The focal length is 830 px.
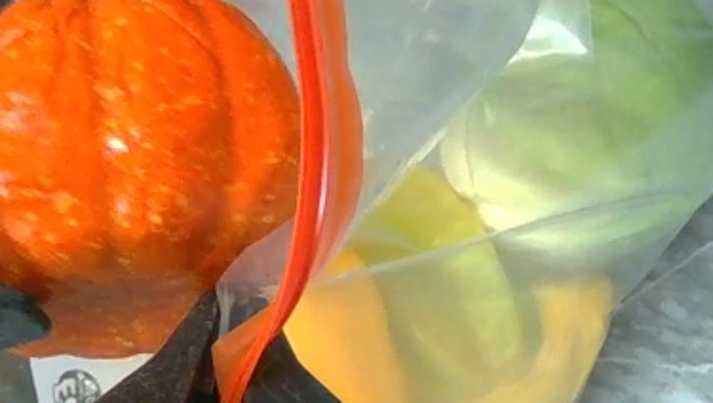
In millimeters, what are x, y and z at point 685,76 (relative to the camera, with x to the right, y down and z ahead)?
(112, -43, 298)

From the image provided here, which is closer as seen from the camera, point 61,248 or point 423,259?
point 61,248

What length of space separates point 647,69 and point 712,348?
0.407 ft

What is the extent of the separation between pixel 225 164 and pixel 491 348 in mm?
160

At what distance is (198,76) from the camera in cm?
12.5

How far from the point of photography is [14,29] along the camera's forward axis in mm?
123

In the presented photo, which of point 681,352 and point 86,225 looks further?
point 681,352

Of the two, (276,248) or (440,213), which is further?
(440,213)

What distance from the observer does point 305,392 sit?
9.6 cm

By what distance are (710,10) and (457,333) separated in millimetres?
169

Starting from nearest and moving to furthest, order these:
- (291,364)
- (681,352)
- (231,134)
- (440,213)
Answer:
(291,364)
(231,134)
(440,213)
(681,352)

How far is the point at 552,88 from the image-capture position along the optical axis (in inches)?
10.85

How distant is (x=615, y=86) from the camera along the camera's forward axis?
0.920 ft

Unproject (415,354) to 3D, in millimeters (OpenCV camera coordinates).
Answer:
(17, 46, 249)

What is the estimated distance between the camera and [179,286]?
0.13m

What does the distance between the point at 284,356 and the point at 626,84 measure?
0.677 feet

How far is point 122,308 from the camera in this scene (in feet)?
0.45

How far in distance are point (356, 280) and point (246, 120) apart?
4.70 inches

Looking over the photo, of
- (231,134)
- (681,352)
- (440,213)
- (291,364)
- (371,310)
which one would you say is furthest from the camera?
(681,352)

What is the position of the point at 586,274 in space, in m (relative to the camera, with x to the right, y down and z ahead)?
(0.078, 0.025, 0.295)

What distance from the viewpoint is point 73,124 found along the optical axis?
0.12m

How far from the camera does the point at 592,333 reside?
311 mm
